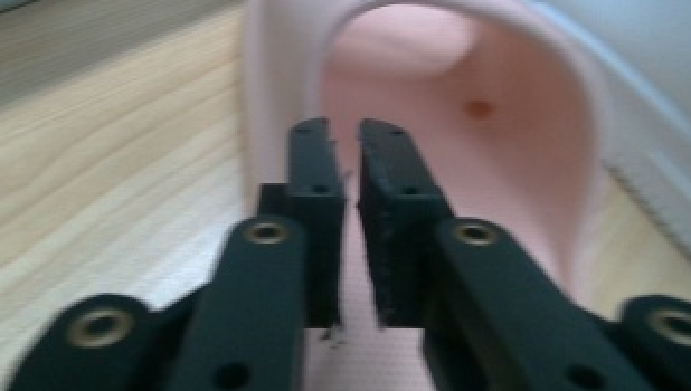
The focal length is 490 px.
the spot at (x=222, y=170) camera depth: 168 mm.
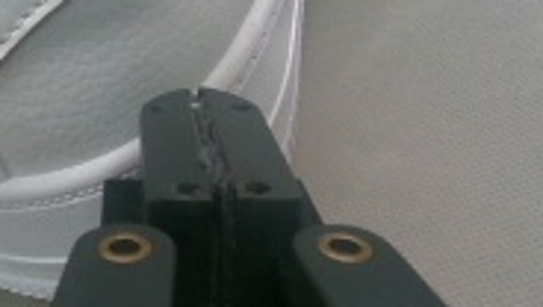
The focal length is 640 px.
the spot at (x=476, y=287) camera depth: 112 mm.
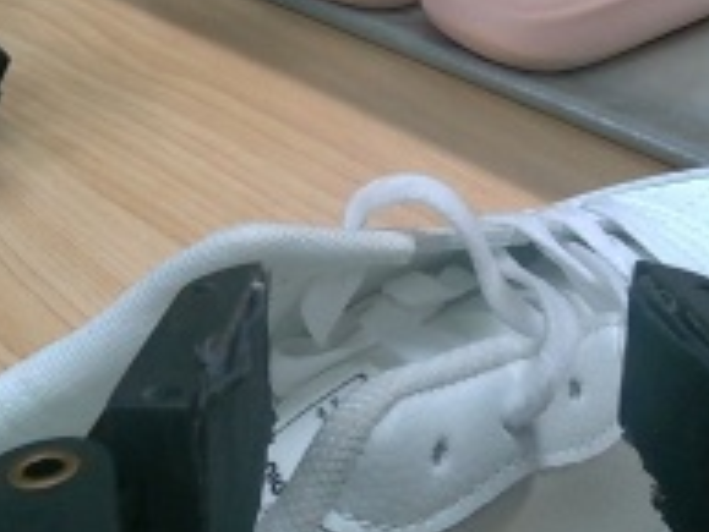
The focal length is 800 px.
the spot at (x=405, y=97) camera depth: 344 mm.
